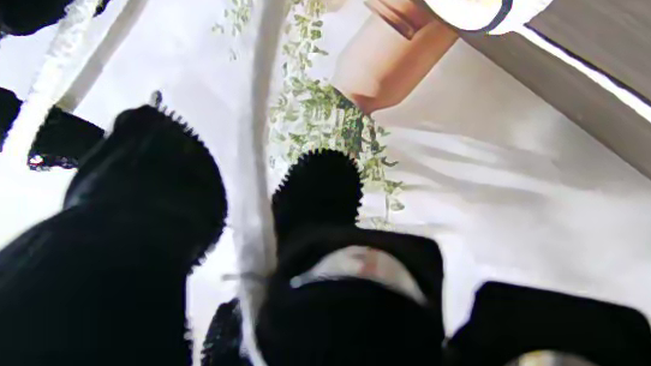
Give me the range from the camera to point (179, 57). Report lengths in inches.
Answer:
26.6 in
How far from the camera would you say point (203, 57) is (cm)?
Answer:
66.3 cm
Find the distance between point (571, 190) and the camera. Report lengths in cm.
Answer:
48.4 cm
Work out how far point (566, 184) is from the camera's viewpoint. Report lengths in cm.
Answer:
48.6 cm
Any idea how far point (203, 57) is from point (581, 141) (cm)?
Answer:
37.4 cm
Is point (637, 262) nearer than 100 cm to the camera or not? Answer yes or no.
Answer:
yes
